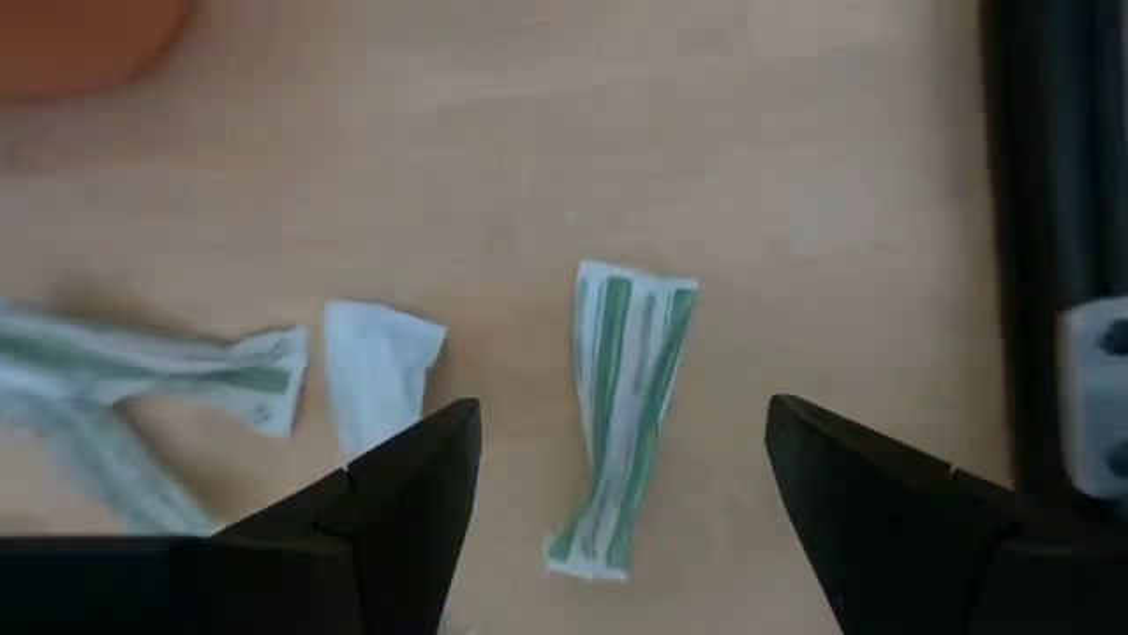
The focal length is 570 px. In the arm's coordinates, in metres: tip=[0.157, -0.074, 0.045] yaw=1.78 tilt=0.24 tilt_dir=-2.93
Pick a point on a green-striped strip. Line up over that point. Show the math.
Green-striped strip: at (621, 410)
Spot straight below the gripper: (604, 363)
Offset right in the image ≈ 0.004 m
Offset up in the image ≈ -0.013 m
Image right, in the arm's axes = (cos(yaw), sin(yaw)) = (cos(1.78), sin(1.78)) = (-0.208, 0.978)
Image up, in the arm's axes = (-sin(yaw), cos(yaw)) = (-0.978, -0.208)
Move = offset right · image right + offset up · image up = 0.004 · (-0.208, 0.978) + (-0.013) · (-0.978, -0.208) = (0.012, 0.007) m
New position = tip + move = (0.157, -0.074) + (0.012, 0.007) = (0.169, -0.067) m
Distance to move = √(0.012² + 0.007²) = 0.014 m
Lined up before the move (within 0.02 m)? 0.014 < 0.02, so yes
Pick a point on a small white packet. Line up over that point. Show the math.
Small white packet: at (374, 373)
Spot straight below the gripper: (604, 363)
Offset right in the image ≈ -0.066 m
Offset up in the image ≈ -0.002 m
Image right, in the arm's axes = (cos(yaw), sin(yaw)) = (cos(1.78), sin(1.78)) = (-0.208, 0.978)
Image up, in the arm's axes = (-sin(yaw), cos(yaw)) = (-0.978, -0.208)
Move = offset right · image right + offset up · image up = -0.066 · (-0.208, 0.978) + (-0.002) · (-0.978, -0.208) = (0.016, -0.064) m
New position = tip + move = (0.157, -0.074) + (0.016, -0.064) = (0.173, -0.138) m
Distance to move = √(0.016² + (-0.064)²) = 0.066 m
Lined up before the move (within 0.02 m)? 0.066 ≥ 0.02, so no
